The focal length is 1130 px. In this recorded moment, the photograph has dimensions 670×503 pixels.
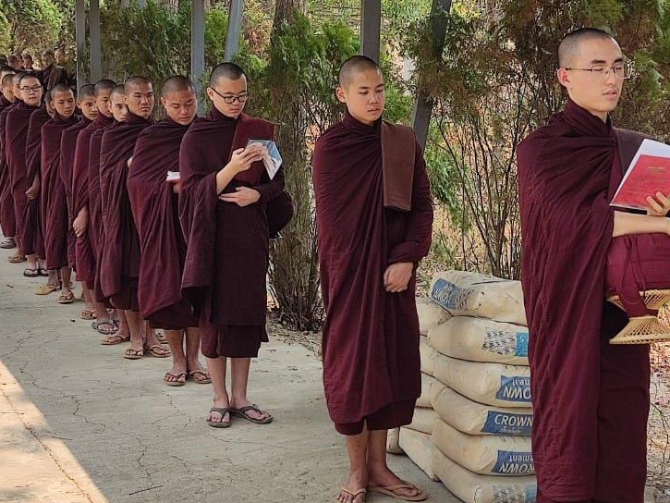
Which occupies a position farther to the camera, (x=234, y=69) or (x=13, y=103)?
(x=13, y=103)

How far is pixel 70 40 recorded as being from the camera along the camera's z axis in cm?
2920

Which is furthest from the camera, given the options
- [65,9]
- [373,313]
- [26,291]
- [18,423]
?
[65,9]

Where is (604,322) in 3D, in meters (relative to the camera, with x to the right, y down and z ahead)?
(0.82, 0.21, 3.41)

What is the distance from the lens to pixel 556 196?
3.41 m

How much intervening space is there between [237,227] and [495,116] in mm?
1434

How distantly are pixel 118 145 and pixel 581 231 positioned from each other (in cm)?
457

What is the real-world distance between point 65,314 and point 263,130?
11.0 feet

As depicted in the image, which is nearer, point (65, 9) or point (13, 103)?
point (13, 103)

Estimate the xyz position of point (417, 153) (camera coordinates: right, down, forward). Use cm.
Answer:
(34, -41, 471)

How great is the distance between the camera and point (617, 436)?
11.1ft

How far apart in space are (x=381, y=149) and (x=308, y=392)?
7.55ft

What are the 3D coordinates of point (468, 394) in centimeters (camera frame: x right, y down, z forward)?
(54, 58, 462)

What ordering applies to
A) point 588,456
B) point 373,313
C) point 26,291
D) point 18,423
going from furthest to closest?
point 26,291 > point 18,423 > point 373,313 > point 588,456

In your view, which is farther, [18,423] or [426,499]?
[18,423]

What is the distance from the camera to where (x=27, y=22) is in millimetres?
27952

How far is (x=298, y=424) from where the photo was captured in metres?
5.88

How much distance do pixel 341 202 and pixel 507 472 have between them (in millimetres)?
1298

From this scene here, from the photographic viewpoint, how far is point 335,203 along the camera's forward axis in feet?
15.1

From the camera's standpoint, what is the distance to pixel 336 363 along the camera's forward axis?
4.60m

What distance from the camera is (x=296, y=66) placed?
7.76m

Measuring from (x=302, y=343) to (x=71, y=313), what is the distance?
1917 mm

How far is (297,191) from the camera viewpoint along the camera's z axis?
27.0 ft
